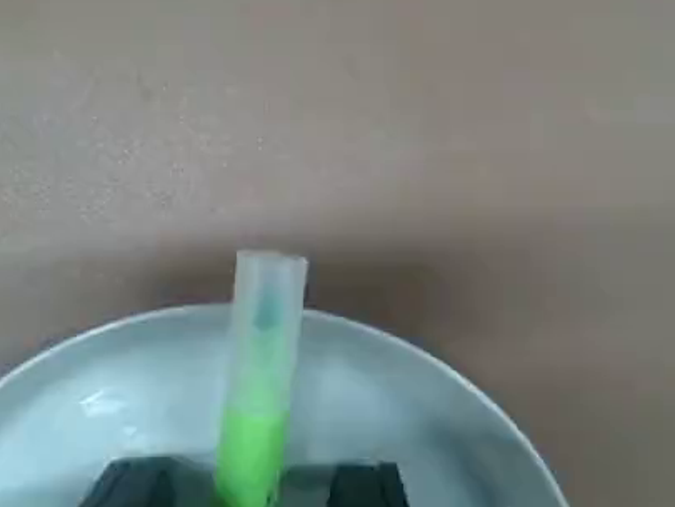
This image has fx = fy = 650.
- Is the camera more than 40 centimeters away from pixel (x=27, y=22)? Answer yes or no.
= no
- I'd like to know how much farther the blue plate at (x=457, y=436) is than the green marker at (x=259, y=417) from where the camera is. Give it in centimeters. Number only.
= 2
- How far is pixel (x=304, y=234) from me, looking through this camera in centimeters? Number only.
= 17
